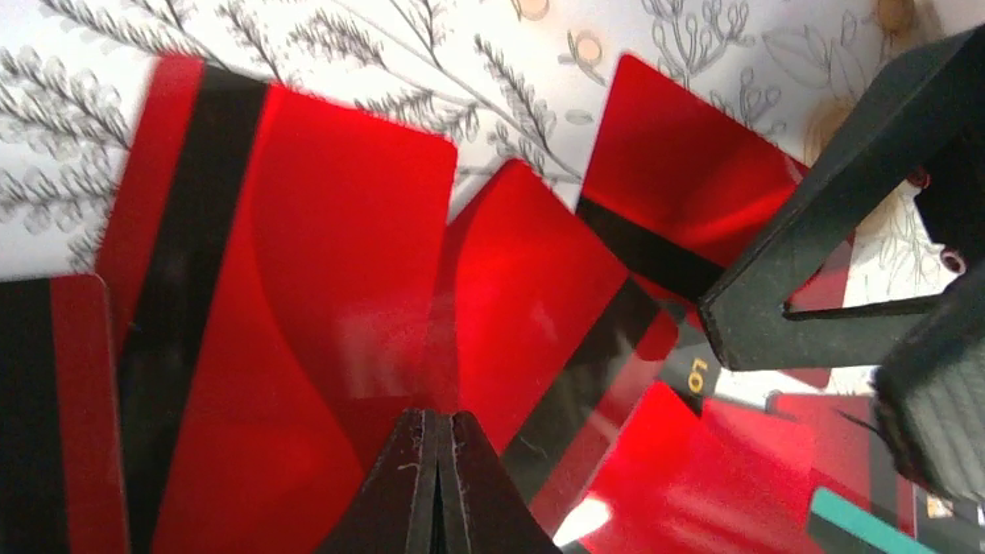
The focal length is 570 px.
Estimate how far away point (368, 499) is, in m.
0.065
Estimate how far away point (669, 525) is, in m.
0.117
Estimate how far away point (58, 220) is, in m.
0.085
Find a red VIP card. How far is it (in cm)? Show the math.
Pixel: (272, 249)
Edges: (114, 297), (424, 345)
Span in pixels = √((424 - 114)² + (345 - 297)²) = 314 px
True span ≈ 5.1 cm
Depth = focal length × true span / span in pixels = 570 × 5.1 / 314 = 9.3 cm
